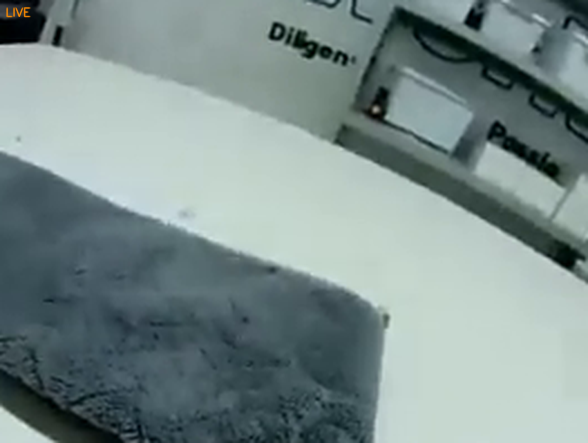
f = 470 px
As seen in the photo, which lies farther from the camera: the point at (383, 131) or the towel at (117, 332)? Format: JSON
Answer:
{"estimate": "point at (383, 131)"}
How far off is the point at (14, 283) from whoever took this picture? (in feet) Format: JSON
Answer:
{"estimate_ft": 0.7}
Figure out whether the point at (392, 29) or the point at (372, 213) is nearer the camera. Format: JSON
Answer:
{"estimate": "point at (372, 213)"}
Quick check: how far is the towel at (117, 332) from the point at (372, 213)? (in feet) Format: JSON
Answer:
{"estimate_ft": 1.5}
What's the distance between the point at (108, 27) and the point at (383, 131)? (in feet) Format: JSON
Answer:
{"estimate_ft": 5.5}
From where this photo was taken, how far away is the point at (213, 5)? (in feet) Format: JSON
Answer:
{"estimate_ft": 8.0}
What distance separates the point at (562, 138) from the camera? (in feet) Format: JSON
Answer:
{"estimate_ft": 7.6}
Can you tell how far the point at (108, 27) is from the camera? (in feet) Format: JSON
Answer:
{"estimate_ft": 8.0}
